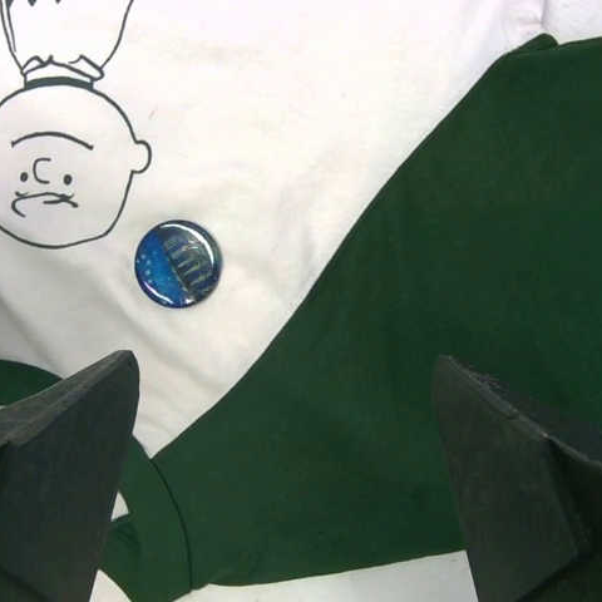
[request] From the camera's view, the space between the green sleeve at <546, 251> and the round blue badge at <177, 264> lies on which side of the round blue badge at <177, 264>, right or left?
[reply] right
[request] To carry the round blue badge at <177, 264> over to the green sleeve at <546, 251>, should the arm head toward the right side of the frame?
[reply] yes
